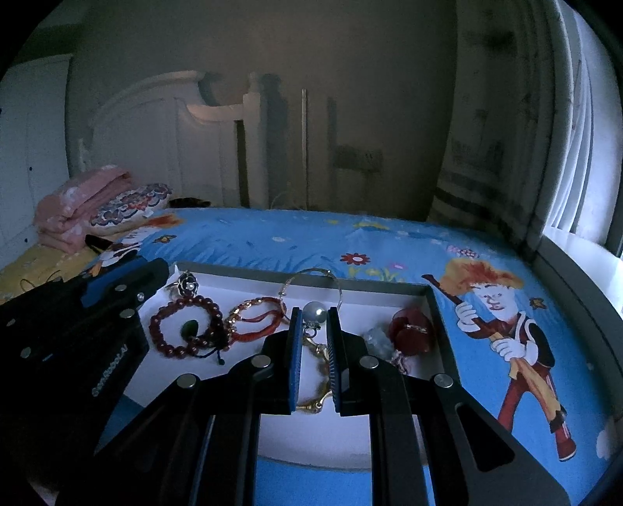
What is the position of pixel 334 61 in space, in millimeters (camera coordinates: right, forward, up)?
(76, 665, 721)

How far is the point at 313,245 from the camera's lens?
36.5cm

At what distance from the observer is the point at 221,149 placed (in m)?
0.87

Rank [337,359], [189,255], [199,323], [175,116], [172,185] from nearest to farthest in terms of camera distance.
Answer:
[337,359], [199,323], [189,255], [175,116], [172,185]

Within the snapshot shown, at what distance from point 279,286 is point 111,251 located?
356mm

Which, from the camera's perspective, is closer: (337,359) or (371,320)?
(337,359)

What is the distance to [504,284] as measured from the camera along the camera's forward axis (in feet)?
0.90

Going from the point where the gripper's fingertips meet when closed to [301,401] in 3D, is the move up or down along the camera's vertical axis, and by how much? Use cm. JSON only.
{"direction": "down", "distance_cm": 6.8}

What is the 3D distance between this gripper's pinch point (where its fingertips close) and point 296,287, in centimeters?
11.9

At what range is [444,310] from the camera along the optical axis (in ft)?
0.79

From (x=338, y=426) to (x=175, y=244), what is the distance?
14.39 inches

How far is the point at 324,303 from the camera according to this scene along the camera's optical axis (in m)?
0.25

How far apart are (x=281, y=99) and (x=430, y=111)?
1.845 ft

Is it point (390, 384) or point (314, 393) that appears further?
point (314, 393)

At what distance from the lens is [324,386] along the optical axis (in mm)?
164

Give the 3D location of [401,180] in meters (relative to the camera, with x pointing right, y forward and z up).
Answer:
(0.336, 0.843, 0.293)

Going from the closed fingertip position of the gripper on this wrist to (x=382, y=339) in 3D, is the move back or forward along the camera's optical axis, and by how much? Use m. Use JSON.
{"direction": "forward", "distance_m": 0.060}

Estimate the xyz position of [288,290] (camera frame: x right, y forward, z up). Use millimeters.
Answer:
(-26, 249, -35)

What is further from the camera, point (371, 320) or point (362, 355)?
point (371, 320)

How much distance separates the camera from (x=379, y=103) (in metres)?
0.72

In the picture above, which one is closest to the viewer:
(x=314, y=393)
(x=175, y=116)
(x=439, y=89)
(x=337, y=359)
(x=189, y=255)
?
(x=337, y=359)

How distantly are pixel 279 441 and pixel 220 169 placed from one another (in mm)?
1004

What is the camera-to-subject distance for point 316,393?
16.0 centimetres

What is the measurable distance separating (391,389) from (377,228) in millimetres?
381

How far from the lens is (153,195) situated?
0.71 metres

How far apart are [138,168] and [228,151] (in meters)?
0.59

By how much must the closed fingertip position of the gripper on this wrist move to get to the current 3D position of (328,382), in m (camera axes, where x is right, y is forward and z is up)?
(0.010, 0.036, -0.059)
